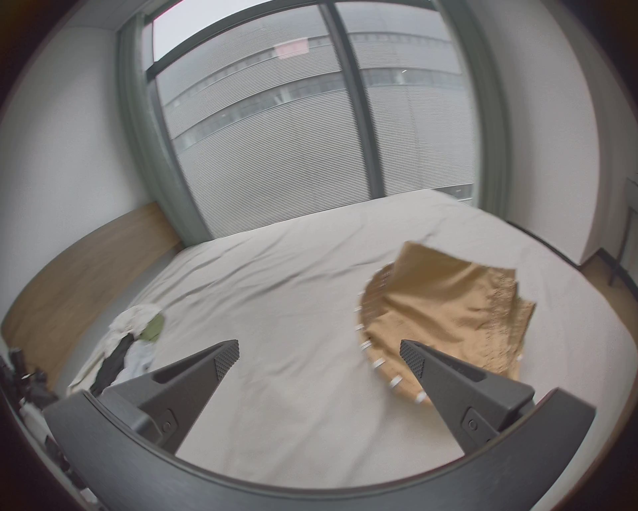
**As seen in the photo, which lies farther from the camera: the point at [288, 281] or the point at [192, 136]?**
point at [192, 136]

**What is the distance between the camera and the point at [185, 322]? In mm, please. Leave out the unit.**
468

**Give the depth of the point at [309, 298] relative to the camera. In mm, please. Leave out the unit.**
442

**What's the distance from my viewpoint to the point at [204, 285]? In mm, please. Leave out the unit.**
631

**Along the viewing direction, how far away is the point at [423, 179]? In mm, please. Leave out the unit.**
1017

